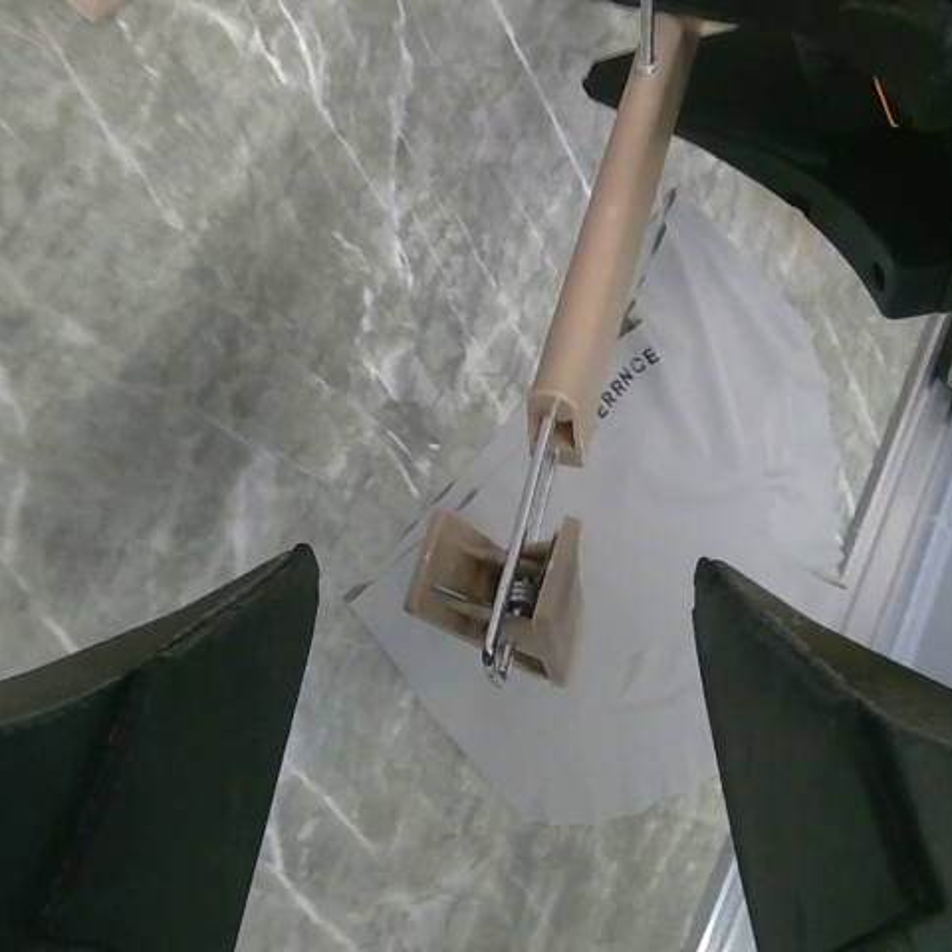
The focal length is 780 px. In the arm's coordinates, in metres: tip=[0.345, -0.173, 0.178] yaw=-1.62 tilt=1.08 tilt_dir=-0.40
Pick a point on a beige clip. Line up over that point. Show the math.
Beige clip: pixel (461, 560)
Going straight down, the gripper lands at: (481, 571)
Error right in the image ≈ -0.003 m
Error up in the image ≈ 0.002 m
Image right, in the arm's axes = (cos(yaw), sin(yaw)) = (cos(-1.62), sin(-1.62)) = (-0.049, -0.999)
Image up, in the arm's axes = (-sin(yaw), cos(yaw)) = (0.999, -0.049)
Move = error right · image right + error up · image up = -0.003 · (-0.049, -0.999) + 0.002 · (0.999, -0.049) = (0.002, 0.003) m
New position = tip + move = (0.345, -0.173) + (0.002, 0.003) = (0.347, -0.170) m
Distance to move = √(0.002² + 0.003²) = 0.004 m
Lined up to begin with (within 0.02 m)? 0.004 < 0.02, so yes
